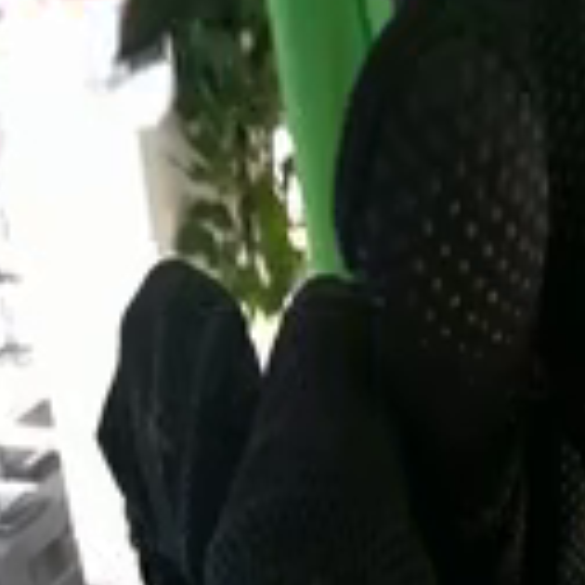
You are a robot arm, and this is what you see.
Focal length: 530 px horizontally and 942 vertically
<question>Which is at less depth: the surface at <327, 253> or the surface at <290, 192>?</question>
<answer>the surface at <327, 253></answer>
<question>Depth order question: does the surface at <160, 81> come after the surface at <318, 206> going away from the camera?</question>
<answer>yes</answer>
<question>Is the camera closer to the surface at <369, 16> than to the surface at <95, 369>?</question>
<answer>yes</answer>
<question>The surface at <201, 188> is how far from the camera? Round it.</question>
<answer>2.9 metres</answer>
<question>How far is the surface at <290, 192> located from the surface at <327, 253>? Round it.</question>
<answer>1.6 metres</answer>
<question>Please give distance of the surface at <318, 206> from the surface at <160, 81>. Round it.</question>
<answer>1.5 metres</answer>
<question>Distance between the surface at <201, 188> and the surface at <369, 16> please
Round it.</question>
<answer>1.7 metres</answer>
